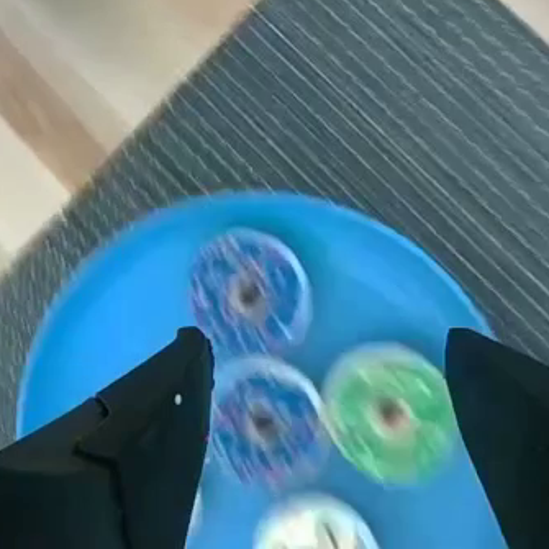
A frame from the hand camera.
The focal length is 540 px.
Operator: Is the green donut less than 20cm from the gripper's fingertips? Return JSON.
Robot: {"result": true}
